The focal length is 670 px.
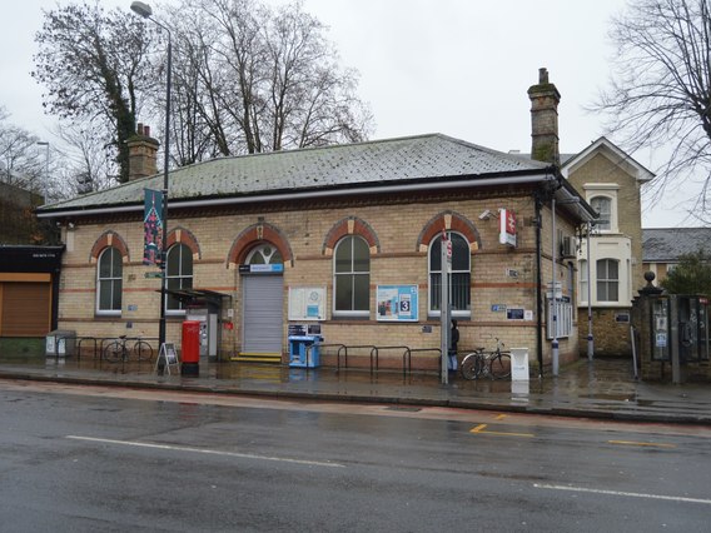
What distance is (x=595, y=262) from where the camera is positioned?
32.8 m

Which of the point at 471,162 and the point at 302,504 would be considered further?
the point at 471,162

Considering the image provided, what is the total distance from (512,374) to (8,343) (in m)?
18.6

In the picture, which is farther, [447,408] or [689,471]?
[447,408]

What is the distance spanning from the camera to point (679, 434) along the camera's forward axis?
11.0m

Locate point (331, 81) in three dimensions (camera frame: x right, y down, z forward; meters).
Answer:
(-1.45, -10.97, 39.79)

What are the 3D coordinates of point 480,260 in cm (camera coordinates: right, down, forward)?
(343, -16, 1860)

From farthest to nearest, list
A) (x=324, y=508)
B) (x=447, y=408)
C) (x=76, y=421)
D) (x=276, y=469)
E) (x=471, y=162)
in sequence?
(x=471, y=162) > (x=447, y=408) > (x=76, y=421) > (x=276, y=469) > (x=324, y=508)

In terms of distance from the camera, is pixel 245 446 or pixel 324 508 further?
pixel 245 446

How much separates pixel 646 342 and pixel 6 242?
96.6 feet

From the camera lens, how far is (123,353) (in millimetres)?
21157

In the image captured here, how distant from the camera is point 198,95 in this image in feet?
126

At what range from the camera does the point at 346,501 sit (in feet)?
20.6

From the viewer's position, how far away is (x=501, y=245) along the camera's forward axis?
18.4 m

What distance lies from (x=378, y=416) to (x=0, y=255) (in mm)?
18608

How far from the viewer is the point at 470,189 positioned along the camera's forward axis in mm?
18746

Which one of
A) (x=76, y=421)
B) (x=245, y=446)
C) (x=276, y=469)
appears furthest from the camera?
(x=76, y=421)

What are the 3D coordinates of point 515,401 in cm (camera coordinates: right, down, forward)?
(327, 276, 1386)

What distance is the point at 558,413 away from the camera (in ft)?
42.3

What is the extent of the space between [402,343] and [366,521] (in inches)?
539

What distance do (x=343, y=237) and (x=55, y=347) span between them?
438 inches

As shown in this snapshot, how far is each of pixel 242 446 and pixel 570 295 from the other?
17602 millimetres

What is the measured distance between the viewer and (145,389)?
16200 millimetres
